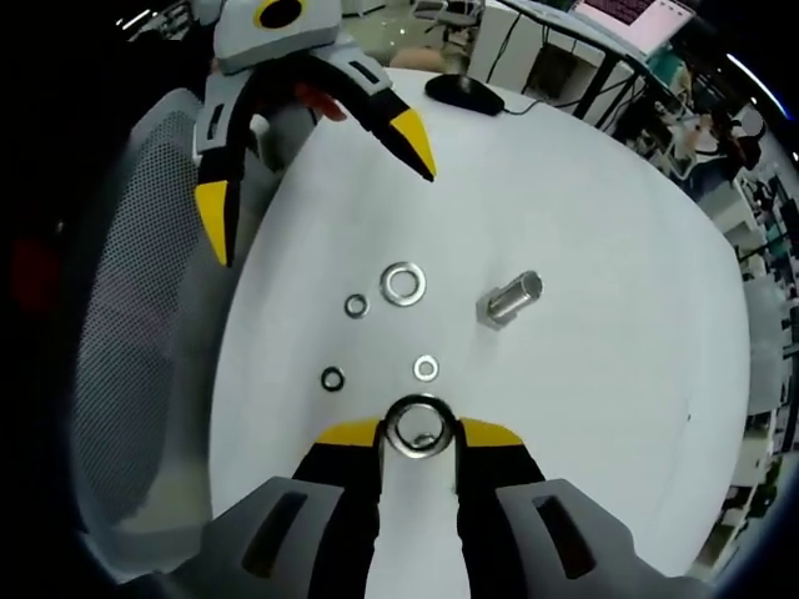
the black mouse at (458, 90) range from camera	0.258 m
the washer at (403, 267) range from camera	0.212 m
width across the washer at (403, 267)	0.034 m
